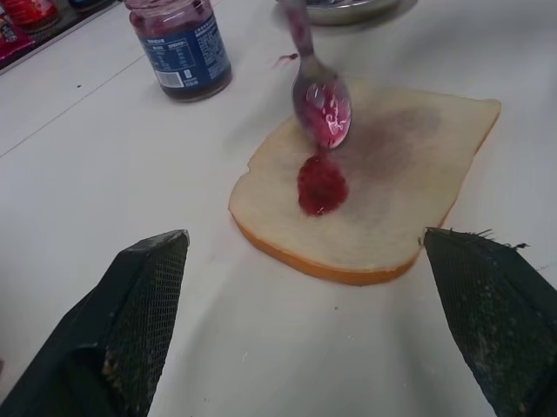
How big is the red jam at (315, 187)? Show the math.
Real size: about 2.7 cm
Edges: (298, 201), (339, 169)
Size in pixels = sqrt((339 - 298)^2 + (201 - 169)^2) = 52 px
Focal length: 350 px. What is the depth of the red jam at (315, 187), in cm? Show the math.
Depth = focal length * real size / size in pixels = 350 * 2.7 / 52 = 18.2 cm
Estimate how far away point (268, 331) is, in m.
0.144
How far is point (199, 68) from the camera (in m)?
0.252
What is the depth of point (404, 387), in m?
0.122
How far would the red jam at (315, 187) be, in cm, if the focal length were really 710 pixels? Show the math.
Depth = focal length * real size / size in pixels = 710 * 2.7 / 52 = 36.9 cm
